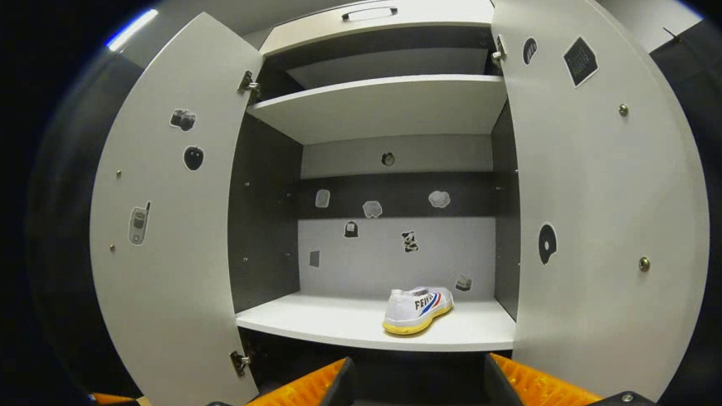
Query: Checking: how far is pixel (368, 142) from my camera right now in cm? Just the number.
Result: 69.1
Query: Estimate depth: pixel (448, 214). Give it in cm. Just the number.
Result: 61.6
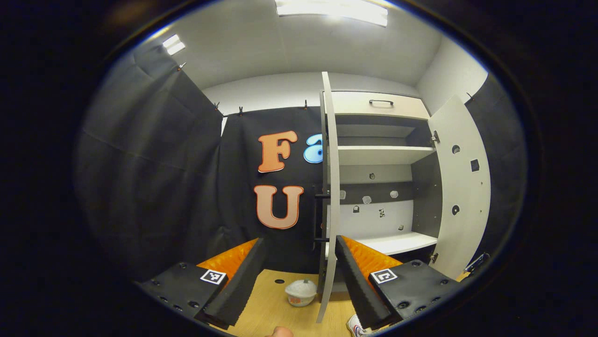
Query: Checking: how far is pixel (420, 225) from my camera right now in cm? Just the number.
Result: 57.4
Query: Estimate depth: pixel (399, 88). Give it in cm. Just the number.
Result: 166.5
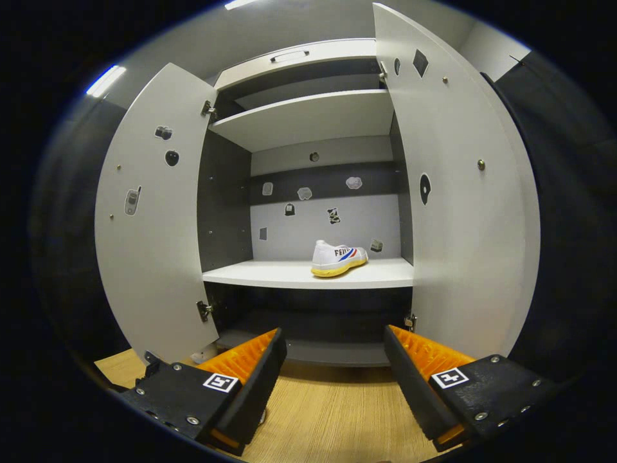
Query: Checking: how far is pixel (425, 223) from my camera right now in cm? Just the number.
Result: 25.2
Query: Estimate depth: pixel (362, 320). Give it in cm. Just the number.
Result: 52.7
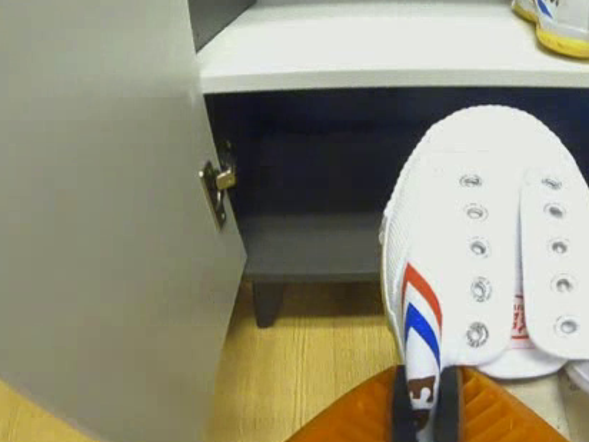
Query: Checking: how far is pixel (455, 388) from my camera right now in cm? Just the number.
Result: 11.5
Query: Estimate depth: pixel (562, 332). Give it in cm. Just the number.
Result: 12.4
